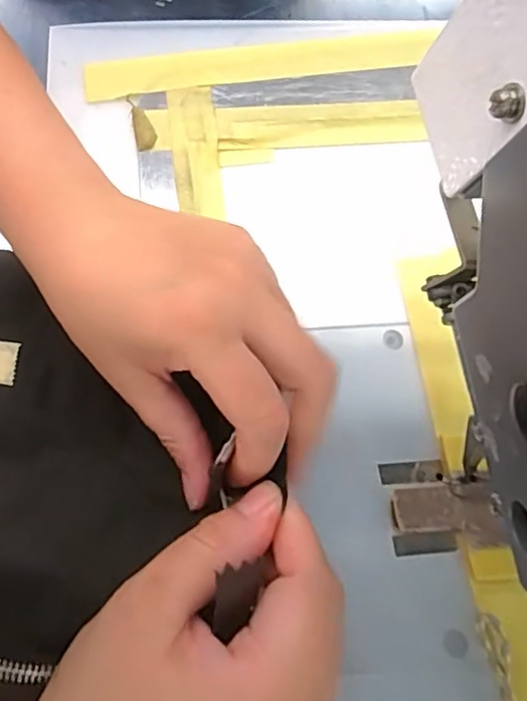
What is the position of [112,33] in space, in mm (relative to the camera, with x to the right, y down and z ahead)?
(-84, -179, 282)

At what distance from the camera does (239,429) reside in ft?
0.647

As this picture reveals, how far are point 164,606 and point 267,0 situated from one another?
304 millimetres

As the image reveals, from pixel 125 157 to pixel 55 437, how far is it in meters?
0.140

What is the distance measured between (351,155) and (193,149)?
0.271 feet

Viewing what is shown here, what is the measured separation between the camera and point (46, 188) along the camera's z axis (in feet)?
0.663

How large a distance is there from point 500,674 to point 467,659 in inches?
0.44

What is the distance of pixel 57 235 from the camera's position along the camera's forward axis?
20.0 cm

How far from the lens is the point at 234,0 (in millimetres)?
300

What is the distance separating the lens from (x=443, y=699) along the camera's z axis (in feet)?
0.856

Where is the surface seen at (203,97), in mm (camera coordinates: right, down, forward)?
(-32, -136, 282)

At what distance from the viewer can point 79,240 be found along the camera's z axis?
19.8 cm

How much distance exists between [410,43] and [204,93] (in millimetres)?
123

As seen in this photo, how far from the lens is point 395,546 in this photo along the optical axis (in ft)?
0.873

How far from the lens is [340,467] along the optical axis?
270 millimetres

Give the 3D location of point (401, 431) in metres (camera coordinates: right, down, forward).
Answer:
(0.055, 0.029, 0.275)

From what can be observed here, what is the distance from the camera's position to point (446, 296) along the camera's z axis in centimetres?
21.0

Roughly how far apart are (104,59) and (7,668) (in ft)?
0.909
